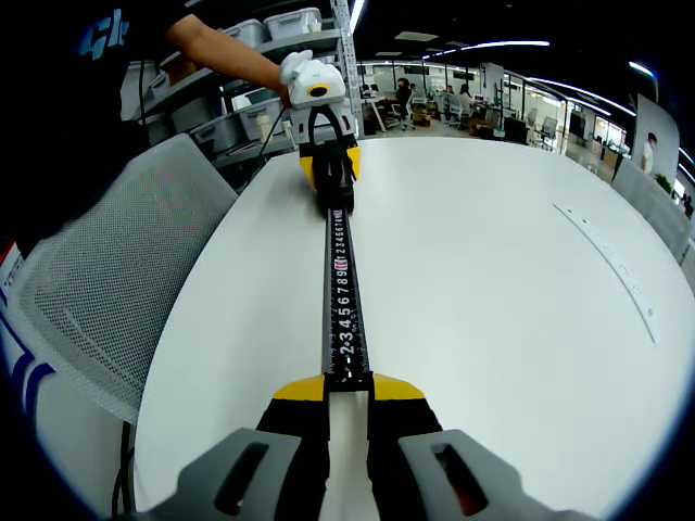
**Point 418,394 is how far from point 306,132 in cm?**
33.7 cm.

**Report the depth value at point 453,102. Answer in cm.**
381.0 cm.

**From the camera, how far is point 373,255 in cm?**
22.9 cm.

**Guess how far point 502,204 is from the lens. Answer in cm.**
27.9 cm.

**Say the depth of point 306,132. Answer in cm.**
28.9 cm.

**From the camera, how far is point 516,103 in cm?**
322.2 cm.

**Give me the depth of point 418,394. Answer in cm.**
8.1 cm.

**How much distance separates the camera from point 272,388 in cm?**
14.1 cm.

